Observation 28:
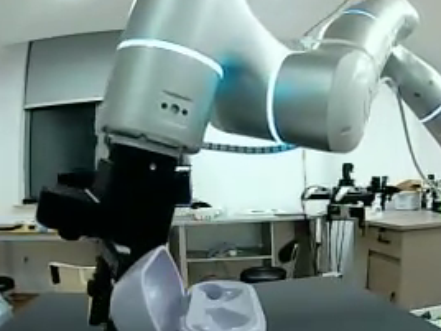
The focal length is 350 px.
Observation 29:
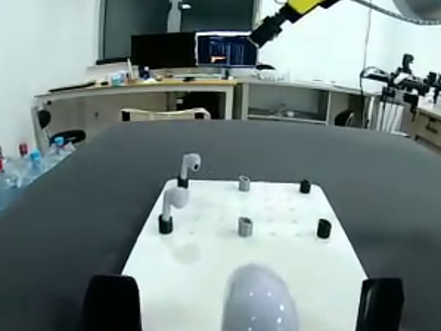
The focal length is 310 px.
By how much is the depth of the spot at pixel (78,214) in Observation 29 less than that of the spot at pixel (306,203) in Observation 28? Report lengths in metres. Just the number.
2.23

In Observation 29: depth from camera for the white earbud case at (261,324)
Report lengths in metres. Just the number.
0.08

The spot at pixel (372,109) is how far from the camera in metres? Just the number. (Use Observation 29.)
2.26

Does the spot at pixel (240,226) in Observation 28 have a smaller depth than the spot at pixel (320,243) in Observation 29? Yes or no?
no

